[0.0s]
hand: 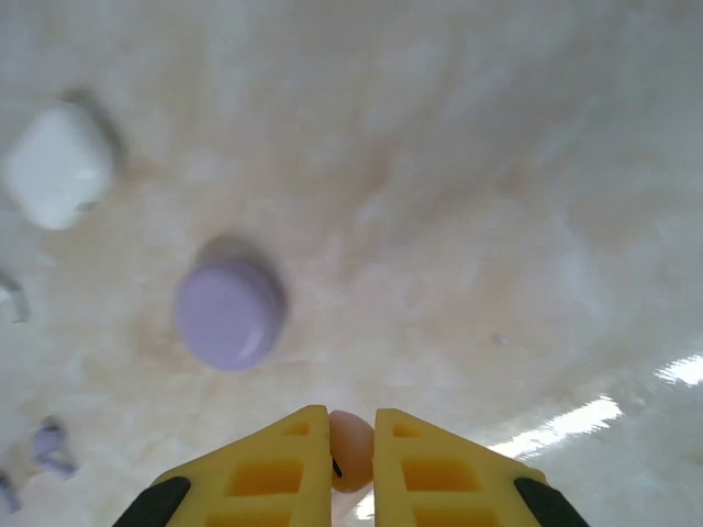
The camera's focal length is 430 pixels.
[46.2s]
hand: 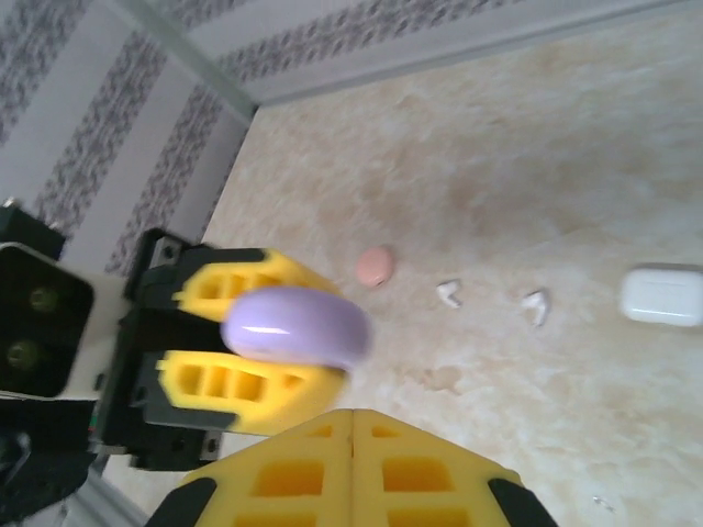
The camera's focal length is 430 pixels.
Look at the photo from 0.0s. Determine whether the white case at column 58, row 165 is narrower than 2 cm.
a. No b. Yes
a. No
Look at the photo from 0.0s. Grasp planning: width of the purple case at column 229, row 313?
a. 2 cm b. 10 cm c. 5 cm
c. 5 cm
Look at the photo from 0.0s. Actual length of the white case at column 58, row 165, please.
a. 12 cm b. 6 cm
b. 6 cm
